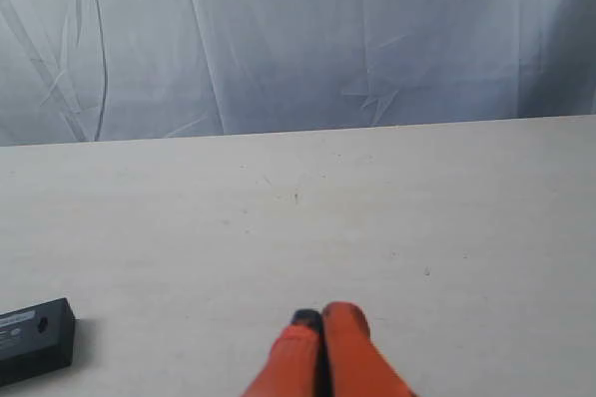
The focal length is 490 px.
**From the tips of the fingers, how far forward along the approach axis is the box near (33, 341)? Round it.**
0.20 meters more.

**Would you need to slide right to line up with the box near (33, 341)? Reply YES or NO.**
NO.

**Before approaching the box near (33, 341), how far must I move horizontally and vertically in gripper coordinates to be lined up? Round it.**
Move 0.20 meters left and 0.13 meters down.

